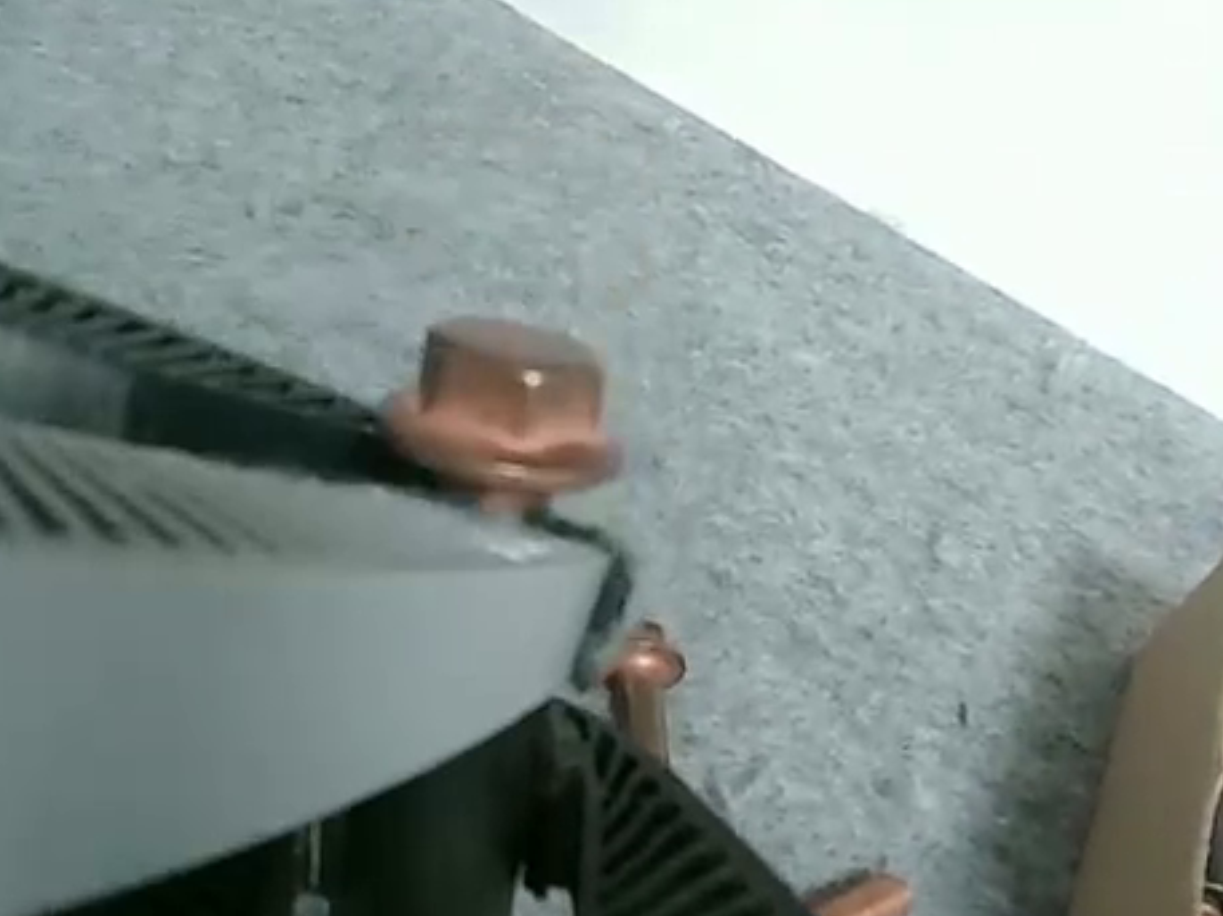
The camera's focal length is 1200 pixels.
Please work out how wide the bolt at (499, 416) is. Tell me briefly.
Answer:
About 1.8 centimetres across.
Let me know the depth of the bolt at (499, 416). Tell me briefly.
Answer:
It's 9.4 centimetres away.
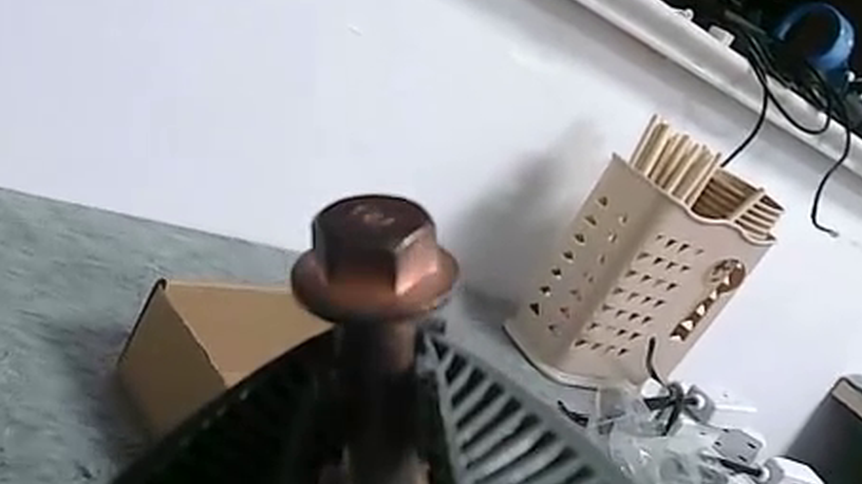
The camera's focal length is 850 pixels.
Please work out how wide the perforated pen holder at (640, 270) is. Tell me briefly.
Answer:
About 13.8 centimetres across.
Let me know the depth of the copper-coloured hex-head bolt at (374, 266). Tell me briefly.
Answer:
It's 9.8 centimetres away.
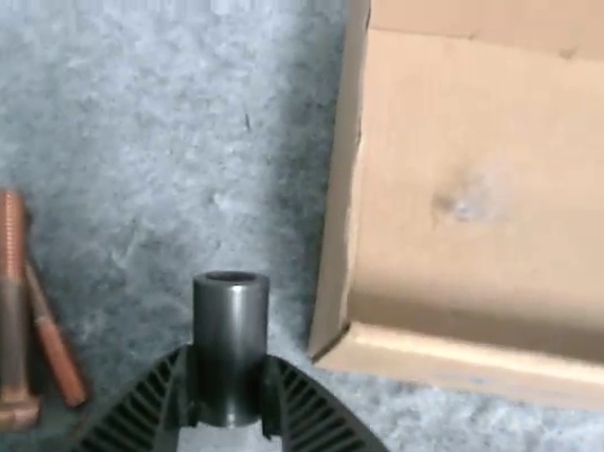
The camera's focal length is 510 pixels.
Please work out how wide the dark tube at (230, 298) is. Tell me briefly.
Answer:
About 1.8 centimetres across.
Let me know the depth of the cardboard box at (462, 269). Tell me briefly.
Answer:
It's 18.4 centimetres away.
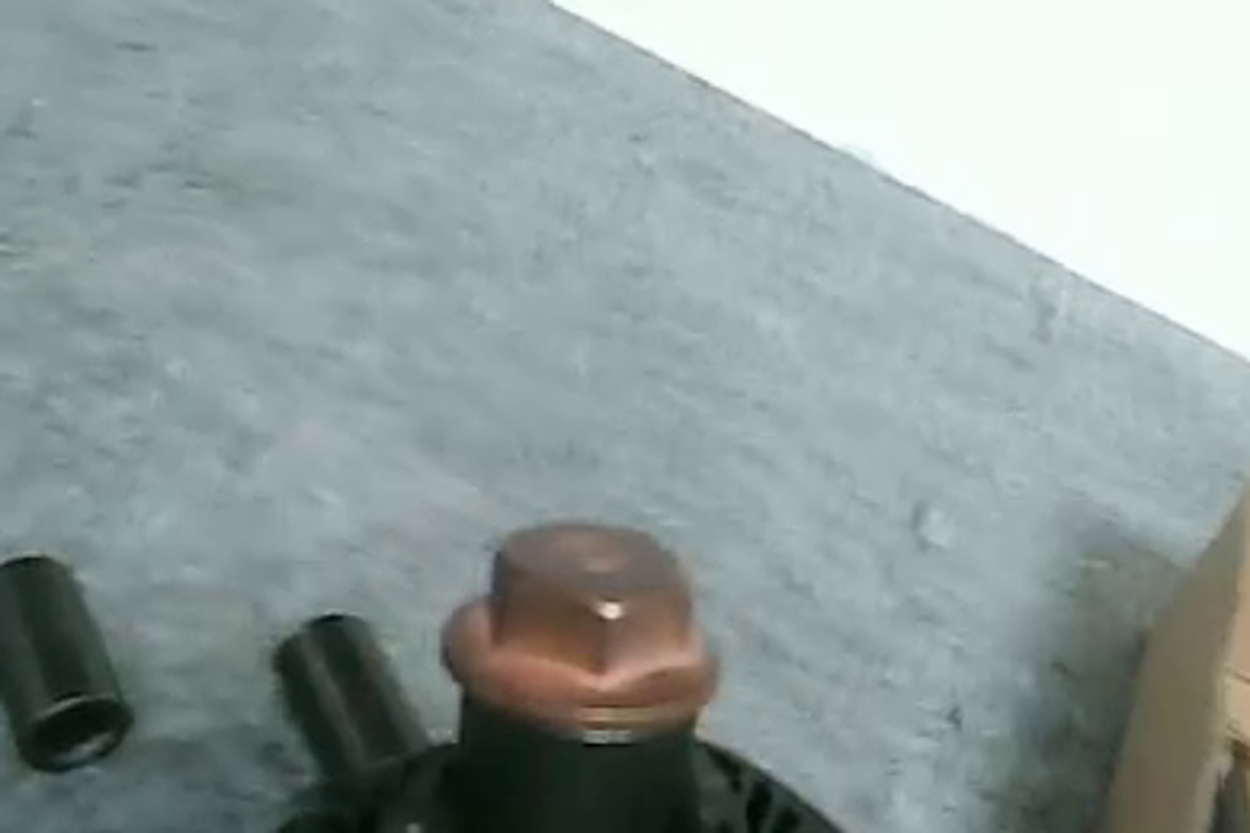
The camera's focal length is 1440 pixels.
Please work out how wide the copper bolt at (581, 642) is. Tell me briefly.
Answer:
About 2.0 centimetres across.
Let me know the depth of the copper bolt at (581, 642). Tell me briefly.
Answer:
It's 10.9 centimetres away.
